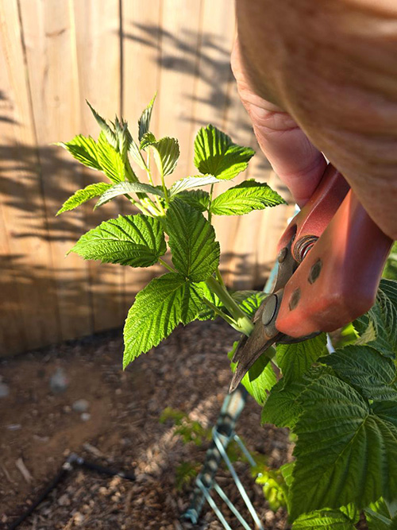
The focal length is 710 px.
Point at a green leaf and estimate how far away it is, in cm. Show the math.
Position in the image: (124, 241)
Edge pixels: (70, 250), (163, 238)
Span in pixels = √((163 − 70)² + (250 − 238)²) = 94 px
Real span ≈ 6.0 cm
Depth = focal length × real span / span in pixels = 710 × 6.0 / 94 = 45.3 cm
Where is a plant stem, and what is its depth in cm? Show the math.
Position in the image: (231, 307)
Edge pixels: (210, 276), (250, 334)
Span in pixels = √((250 − 210)² + (334 − 276)²) = 70 px
Real span ≈ 4.7 cm
Depth = focal length × real span / span in pixels = 710 × 4.7 / 70 = 47.7 cm
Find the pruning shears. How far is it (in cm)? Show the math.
Position in the image: (319, 272)
Edge pixels: (232, 390), (360, 204)
Span in pixels = √((360 − 232)² + (390 − 204)²) = 226 px
Real span ≈ 12.0 cm
Depth = focal length × real span / span in pixels = 710 × 12.0 / 226 = 37.7 cm
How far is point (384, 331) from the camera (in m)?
0.475
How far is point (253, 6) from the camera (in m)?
0.273
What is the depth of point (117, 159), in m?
0.431
